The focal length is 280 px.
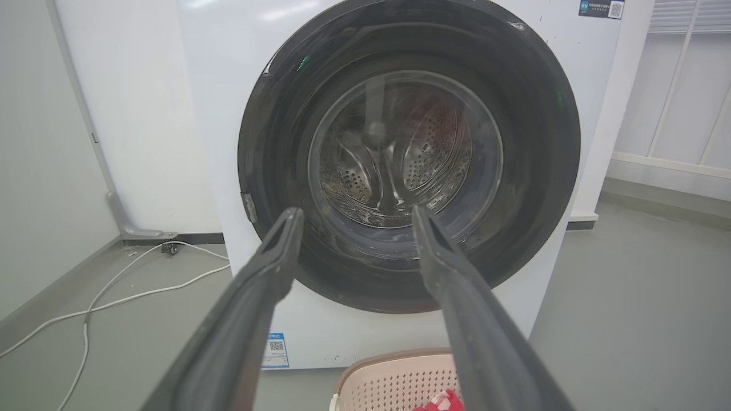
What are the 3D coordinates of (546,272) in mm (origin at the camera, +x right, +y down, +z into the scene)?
(358, 144, 530)

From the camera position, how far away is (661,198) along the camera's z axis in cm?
134.1

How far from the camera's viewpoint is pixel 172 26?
811 millimetres

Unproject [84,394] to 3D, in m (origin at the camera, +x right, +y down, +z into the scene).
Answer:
(-0.633, 0.452, 0.596)

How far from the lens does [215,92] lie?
0.39 meters

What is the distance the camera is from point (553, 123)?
14.69 inches

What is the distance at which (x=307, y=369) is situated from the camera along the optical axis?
62.1 cm

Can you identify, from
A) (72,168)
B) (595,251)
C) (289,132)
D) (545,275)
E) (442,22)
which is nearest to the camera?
(442,22)

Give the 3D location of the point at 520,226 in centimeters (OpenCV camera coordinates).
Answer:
(25.1, 4.6, 43.8)

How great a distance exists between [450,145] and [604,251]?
39.43 inches

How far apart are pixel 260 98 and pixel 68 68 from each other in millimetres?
974

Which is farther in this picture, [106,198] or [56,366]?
[106,198]

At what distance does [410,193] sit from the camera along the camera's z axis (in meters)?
0.52

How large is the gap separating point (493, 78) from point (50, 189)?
4.001ft

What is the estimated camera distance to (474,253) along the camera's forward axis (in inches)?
18.34

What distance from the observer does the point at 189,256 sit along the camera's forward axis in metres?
1.08

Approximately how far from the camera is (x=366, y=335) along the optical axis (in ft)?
1.90

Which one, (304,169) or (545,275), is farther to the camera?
(545,275)

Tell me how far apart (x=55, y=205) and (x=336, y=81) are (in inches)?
41.11

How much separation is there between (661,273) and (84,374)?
1.74 meters

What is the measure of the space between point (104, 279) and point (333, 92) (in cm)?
113.4

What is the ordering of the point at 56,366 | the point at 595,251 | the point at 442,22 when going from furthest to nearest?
the point at 595,251
the point at 56,366
the point at 442,22

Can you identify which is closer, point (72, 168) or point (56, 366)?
point (56, 366)
